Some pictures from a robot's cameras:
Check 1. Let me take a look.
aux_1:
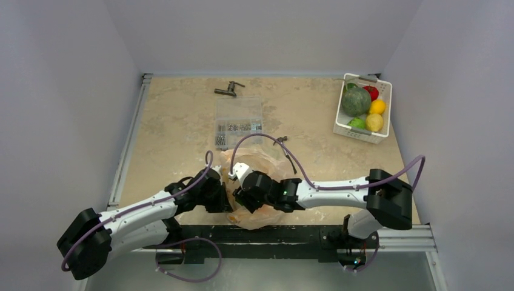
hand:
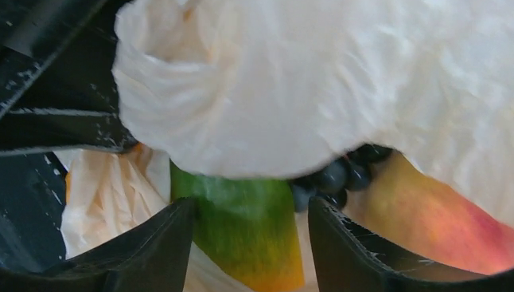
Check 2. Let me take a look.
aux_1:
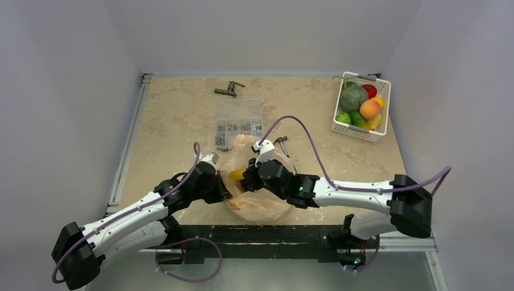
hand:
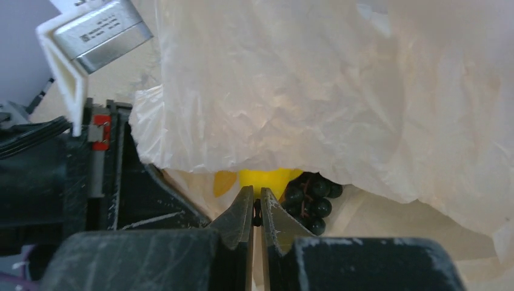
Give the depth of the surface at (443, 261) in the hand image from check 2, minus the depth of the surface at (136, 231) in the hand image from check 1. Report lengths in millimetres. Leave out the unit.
-68
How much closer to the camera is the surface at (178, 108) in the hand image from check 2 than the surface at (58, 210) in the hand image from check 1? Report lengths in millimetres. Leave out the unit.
57
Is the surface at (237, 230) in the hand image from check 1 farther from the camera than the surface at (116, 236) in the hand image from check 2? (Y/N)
Y
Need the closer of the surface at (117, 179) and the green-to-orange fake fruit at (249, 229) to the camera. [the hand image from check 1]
green-to-orange fake fruit at (249, 229)
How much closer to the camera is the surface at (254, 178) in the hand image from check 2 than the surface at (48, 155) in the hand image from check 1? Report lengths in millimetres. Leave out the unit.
52
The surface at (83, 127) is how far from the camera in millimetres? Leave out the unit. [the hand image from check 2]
137
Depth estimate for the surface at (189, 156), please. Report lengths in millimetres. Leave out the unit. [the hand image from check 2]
143
